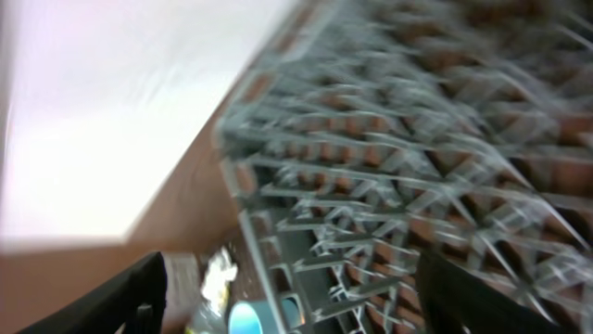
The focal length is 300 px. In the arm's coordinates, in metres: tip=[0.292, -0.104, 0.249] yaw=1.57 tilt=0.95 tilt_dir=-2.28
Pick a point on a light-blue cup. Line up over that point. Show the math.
Light-blue cup: at (244, 319)
Going straight down, the gripper lands at: (501, 231)
Gap right in the picture: about -0.312 m
Gap up in the picture: about -0.142 m
Picture right, in the arm's axes = (cos(yaw), sin(yaw)) = (cos(1.57), sin(1.57)) = (0.001, 1.000)
Picture up, in the arm's axes = (-sin(yaw), cos(yaw)) = (-1.000, 0.001)
Move = gap right * picture right + gap up * picture up = -0.312 * (0.001, 1.000) + (-0.142) * (-1.000, 0.001) = (0.142, -0.312) m
Target = tip + move = (0.292, -0.104) + (0.142, -0.312) = (0.434, -0.416) m
Length of the move = sqrt(0.142^2 + (-0.312)^2) = 0.343 m
Already lined up (within 0.02 m)? 0.343 >= 0.02, so no
